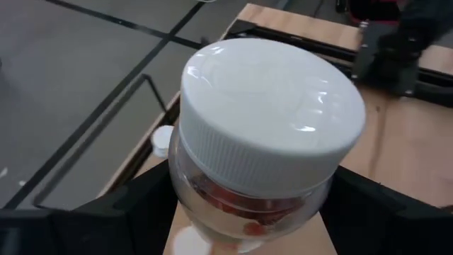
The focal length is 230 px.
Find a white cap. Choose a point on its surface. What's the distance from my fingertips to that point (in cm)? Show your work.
Where the fingertips would meet: at (249, 169), depth ~ 11.0 cm
White cap: at (272, 115), depth ~ 6.0 cm
Ahead = object depth - fingertip depth = 6.0 - 11.0 = -5.0 cm
Right of the fingertips ~ 0.2 cm
Down from the fingertips ~ -2.3 cm
Straight-line distance = sqrt(ahead**2 + right**2 + down**2) = sqrt((-5.0)**2 + 0.2**2 + (-2.3)**2) = 5.5 cm
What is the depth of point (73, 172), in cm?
139.4
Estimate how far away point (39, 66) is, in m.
1.900
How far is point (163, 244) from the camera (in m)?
0.084
